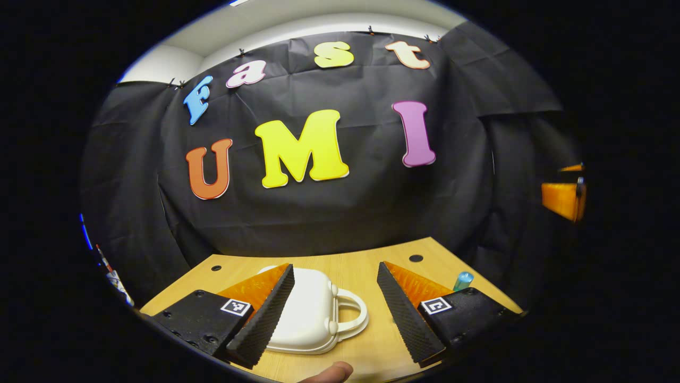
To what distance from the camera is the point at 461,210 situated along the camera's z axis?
0.582 m

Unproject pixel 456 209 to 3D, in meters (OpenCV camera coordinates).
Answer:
(0.493, 0.078, 0.585)

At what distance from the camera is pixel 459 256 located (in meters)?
0.608

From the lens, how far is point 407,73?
0.526 meters

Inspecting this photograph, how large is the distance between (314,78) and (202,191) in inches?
28.27

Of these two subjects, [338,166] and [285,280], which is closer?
[285,280]

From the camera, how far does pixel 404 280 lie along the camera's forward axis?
98mm

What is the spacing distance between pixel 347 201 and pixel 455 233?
0.516 meters

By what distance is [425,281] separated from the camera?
9.0cm

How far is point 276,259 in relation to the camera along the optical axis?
592 mm

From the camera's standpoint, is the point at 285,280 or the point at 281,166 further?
the point at 281,166

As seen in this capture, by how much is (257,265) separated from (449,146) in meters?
0.929

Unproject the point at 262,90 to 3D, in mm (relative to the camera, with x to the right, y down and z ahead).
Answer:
(-321, -490, 529)

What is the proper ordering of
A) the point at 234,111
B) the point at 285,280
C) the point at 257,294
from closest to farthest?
1. the point at 257,294
2. the point at 285,280
3. the point at 234,111

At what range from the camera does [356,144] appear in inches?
21.77

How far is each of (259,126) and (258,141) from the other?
0.069m

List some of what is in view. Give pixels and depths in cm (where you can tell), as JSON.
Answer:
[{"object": "small white suitcase", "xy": [305, 314], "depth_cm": 18.6}, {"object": "wooden table", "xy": [372, 271], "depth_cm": 48.1}, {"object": "small teal bottle", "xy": [464, 280]}]

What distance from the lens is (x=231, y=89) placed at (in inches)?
20.53
